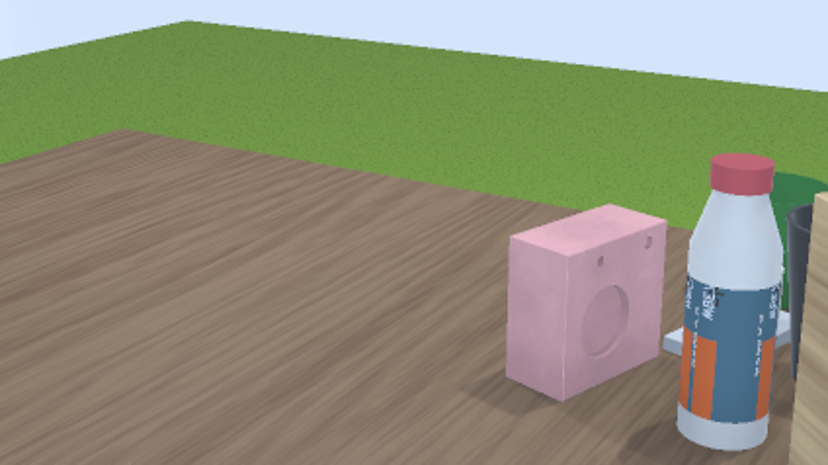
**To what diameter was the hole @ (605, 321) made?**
0.042 metres.

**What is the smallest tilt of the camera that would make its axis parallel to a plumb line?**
71 deg.

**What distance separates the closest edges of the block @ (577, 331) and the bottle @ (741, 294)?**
0.052 metres.

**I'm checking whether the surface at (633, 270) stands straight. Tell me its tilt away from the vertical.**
0 deg.

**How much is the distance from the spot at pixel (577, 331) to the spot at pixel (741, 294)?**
0.102 metres.

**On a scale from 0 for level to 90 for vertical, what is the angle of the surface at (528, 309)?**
90 deg.

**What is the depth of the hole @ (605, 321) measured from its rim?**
0.006 metres.

